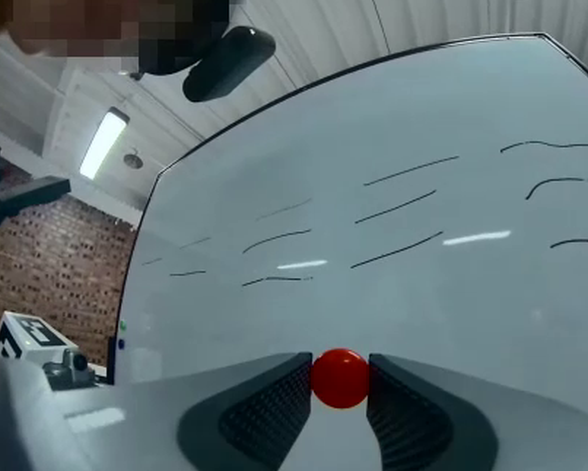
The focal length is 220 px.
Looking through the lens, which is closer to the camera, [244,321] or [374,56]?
[244,321]

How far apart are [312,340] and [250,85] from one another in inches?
75.19

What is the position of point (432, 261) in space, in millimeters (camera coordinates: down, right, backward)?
(27, 146, -203)

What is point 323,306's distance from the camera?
0.843 feet

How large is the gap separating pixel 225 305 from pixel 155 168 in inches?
107.31

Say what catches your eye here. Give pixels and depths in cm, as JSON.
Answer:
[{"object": "small red round magnet", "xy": [342, 379], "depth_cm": 8.8}, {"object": "whiteboard", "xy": [485, 286], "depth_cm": 15.9}]

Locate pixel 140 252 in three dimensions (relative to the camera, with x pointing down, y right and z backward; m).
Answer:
(0.051, -0.496, -0.664)

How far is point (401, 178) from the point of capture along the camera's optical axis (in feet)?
0.883

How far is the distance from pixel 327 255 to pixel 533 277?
237 millimetres

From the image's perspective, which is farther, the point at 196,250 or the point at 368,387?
the point at 196,250

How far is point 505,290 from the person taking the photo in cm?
14.5

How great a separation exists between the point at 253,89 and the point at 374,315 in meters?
1.927

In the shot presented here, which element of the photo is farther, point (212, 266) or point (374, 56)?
point (374, 56)

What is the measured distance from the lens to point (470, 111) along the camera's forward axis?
245mm

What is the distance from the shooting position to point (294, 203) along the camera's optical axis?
36.5 centimetres

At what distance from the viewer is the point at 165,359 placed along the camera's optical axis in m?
0.396

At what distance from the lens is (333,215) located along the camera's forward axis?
1.013ft

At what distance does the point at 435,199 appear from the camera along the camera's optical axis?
0.229 meters
